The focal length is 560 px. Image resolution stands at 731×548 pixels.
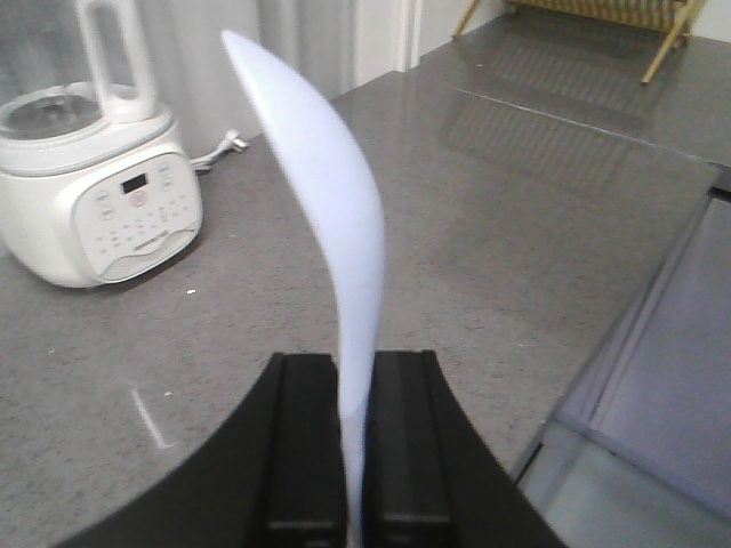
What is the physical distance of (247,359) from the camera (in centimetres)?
58.6

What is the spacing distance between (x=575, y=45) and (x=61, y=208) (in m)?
1.151

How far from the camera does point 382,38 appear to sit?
1.128m

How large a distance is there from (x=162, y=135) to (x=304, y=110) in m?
0.563

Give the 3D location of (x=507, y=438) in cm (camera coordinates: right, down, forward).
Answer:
(14.2, 17.1, 51.6)

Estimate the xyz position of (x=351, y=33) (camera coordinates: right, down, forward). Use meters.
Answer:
(0.001, -0.407, 1.061)

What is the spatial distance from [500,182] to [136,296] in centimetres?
54.0

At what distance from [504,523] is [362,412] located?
0.035 metres

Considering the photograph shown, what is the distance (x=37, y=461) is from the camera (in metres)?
0.498

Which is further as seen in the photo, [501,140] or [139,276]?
[501,140]

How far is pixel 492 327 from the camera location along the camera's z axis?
624mm

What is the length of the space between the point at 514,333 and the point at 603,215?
0.927ft

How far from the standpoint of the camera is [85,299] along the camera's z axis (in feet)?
2.144

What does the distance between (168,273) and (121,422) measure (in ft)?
0.688

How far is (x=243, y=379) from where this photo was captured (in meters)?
0.565

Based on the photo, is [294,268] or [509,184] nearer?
[294,268]

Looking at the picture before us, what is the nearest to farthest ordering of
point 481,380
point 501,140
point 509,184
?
point 481,380 → point 509,184 → point 501,140

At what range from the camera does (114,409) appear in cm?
53.9

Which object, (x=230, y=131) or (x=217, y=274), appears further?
(x=230, y=131)

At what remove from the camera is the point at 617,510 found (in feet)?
3.621

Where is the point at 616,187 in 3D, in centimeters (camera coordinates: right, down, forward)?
(39.0, -9.3, 83.6)

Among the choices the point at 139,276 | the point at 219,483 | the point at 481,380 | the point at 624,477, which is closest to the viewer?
the point at 219,483

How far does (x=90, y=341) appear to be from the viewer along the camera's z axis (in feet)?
1.982
